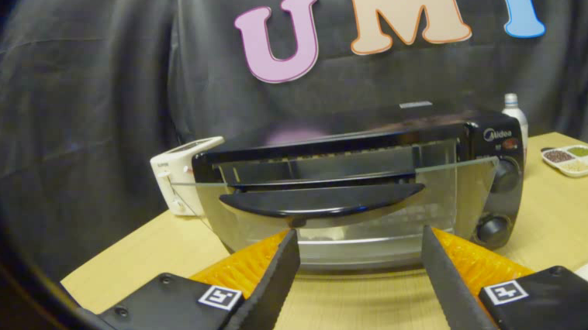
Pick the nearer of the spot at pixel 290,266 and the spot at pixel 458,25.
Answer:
the spot at pixel 290,266
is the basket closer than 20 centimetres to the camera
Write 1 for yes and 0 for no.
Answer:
no basket visible
